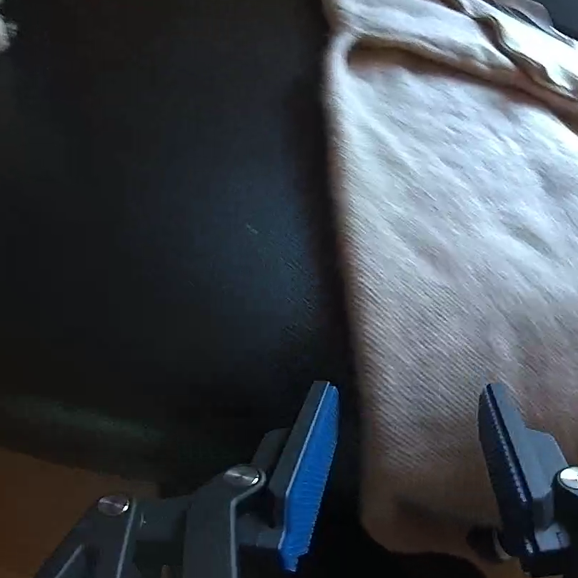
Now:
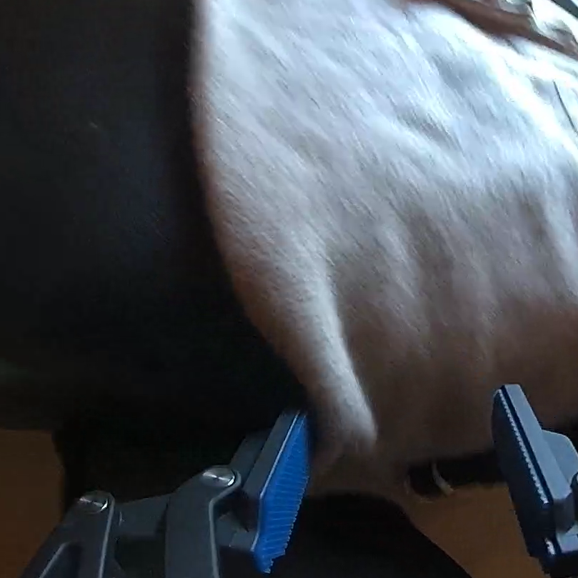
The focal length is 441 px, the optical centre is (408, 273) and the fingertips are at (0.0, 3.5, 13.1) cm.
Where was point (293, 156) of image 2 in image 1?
[421, 262]
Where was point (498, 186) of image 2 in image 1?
out of view
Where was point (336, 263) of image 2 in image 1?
[451, 359]
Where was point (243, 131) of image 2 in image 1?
[380, 236]
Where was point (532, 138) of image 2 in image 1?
out of view
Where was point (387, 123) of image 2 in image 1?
[497, 233]
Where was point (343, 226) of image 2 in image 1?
[460, 328]
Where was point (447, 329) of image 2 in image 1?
[539, 419]
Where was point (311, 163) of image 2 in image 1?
[435, 269]
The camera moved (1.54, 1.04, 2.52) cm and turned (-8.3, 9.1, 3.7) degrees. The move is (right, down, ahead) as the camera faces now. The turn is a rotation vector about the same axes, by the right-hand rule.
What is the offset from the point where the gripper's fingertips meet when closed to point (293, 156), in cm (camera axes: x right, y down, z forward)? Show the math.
Match in image 1: (421, 262)
Lens distortion: too large to triangulate
Estimated depth ≈ 12.8 cm
Right of the camera ≈ -3.5 cm
Down from the camera ≈ -3.6 cm
From the fingertips = (right, down, depth) - fingertips = (-3.5, -3.6, 12.8) - (0.0, 3.5, 13.1) = (-3.5, -7.1, -0.3) cm
Would closing now pinch that exact spot? no
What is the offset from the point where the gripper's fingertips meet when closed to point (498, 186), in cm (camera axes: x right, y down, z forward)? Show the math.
Match in image 1: out of view, so can't triangulate
Estimated depth ≈ 16.7 cm
Right of the camera = (x - centre x) × depth / focal length = (498 - 408) × 16.7 / 441 = 3.4 cm
Down from the camera = (y - centre y) × depth / focal length = (186 - 273) × 16.7 / 441 = -3.3 cm
From the fingertips = (right, down, depth) - fingertips = (3.4, -3.3, 16.7) - (0.0, 3.5, 13.1) = (3.4, -6.8, 3.6) cm
Would closing now pinch that exact spot? no
